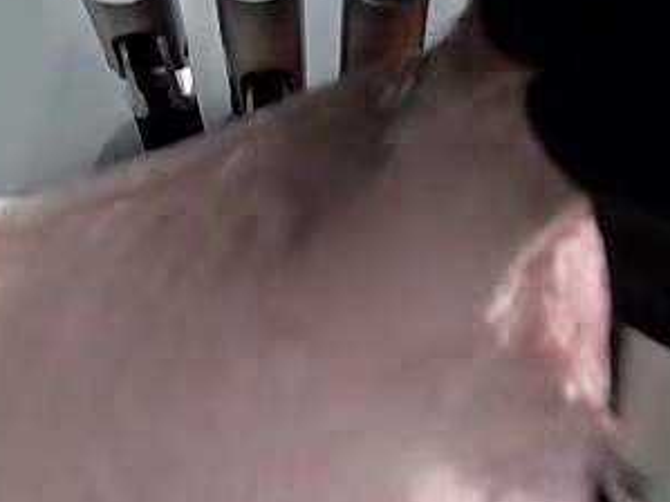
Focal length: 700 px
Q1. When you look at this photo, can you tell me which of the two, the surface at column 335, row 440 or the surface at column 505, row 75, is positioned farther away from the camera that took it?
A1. The surface at column 335, row 440.

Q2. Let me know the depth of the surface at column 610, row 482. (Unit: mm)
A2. 129 mm.

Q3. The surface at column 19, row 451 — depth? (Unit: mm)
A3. 181 mm.

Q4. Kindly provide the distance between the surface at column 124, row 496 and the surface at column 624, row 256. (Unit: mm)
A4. 142 mm.

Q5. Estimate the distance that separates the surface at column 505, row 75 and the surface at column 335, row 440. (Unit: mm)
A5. 95 mm.

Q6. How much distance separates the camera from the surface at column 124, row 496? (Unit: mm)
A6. 177 mm.

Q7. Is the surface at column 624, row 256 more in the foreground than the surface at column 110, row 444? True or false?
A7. True.

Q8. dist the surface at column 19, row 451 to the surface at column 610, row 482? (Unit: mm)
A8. 139 mm.

